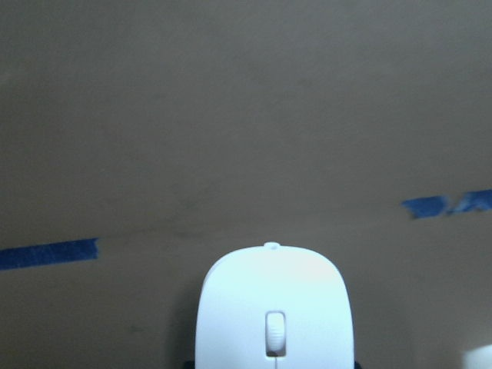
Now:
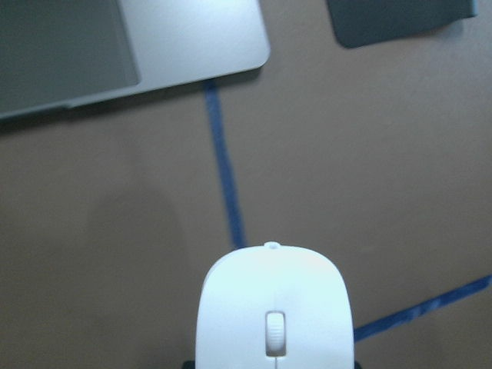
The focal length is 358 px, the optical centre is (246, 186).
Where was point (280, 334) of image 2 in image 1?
moved
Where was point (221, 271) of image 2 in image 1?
moved
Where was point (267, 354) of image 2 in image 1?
moved
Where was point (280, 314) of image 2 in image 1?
moved
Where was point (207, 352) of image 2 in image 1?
moved
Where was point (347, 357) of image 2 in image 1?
moved
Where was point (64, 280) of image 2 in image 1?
out of view
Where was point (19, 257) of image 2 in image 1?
out of view
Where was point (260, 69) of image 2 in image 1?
out of view
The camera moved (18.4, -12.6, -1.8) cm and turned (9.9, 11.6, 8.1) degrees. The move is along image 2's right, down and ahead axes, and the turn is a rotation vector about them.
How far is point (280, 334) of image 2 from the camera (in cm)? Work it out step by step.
In image 1: it moved, so can't triangulate
Depth ≈ 12.1 cm
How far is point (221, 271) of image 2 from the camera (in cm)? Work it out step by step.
In image 1: it moved, so can't triangulate
Depth ≈ 12.7 cm
